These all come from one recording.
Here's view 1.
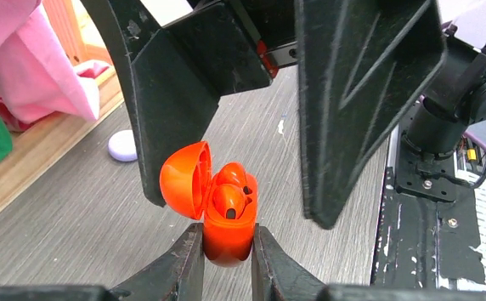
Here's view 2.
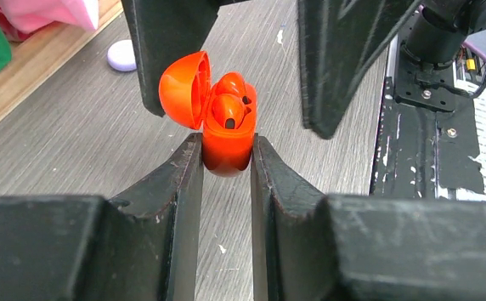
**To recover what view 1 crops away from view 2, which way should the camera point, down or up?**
down

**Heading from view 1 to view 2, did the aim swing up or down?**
down

